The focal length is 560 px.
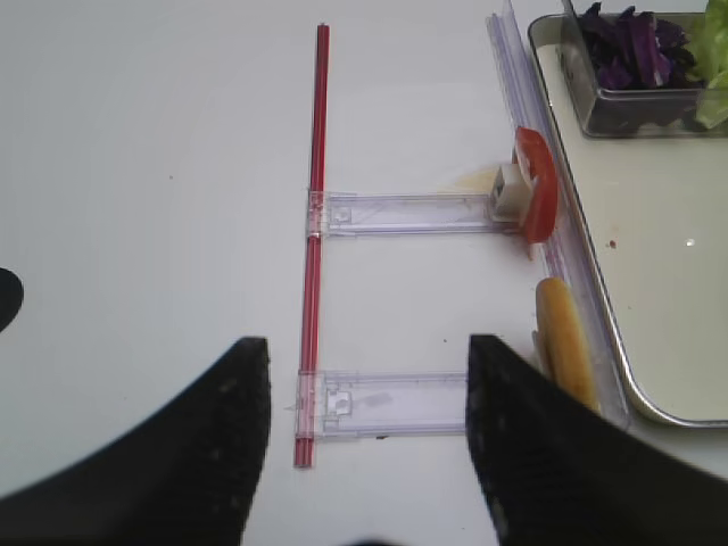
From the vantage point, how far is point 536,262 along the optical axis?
379mm

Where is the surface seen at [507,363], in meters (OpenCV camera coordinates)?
(0.026, 0.021, 0.103)

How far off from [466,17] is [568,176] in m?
0.214

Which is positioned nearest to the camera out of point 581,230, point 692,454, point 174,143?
point 692,454

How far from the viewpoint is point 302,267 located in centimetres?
37.7

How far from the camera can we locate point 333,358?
1.119 ft

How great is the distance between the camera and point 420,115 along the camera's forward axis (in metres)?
0.461

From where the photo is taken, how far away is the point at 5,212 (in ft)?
1.336

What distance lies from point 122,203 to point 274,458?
0.221m

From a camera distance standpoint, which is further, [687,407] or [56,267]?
[56,267]

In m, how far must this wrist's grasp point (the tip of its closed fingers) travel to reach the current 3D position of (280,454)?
0.214

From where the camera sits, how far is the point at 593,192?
1.340ft

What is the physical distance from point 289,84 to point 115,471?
1.459ft

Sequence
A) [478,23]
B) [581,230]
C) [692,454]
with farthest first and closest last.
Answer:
1. [478,23]
2. [581,230]
3. [692,454]

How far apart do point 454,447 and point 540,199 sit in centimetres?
15.6

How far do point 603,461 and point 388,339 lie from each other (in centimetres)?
27.9

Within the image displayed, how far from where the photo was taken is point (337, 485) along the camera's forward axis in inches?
11.86

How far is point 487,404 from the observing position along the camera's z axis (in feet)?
0.344

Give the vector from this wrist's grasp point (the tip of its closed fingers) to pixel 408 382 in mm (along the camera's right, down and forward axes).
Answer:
(25, 53, 212)

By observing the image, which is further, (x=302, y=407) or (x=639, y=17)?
(x=639, y=17)

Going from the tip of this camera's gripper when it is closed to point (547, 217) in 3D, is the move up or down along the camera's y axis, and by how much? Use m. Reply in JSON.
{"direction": "up", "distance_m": 0.047}

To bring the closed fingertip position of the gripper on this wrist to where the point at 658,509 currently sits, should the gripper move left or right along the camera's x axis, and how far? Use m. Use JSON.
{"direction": "right", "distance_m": 0.029}

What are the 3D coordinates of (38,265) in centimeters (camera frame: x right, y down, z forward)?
(-22.2, 1.2, 38.1)

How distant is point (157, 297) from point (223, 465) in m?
0.303

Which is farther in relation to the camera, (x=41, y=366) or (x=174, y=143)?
(x=174, y=143)

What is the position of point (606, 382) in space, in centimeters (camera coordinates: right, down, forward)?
(14.1, 7.9, 32.8)

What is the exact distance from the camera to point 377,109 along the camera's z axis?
0.462 m
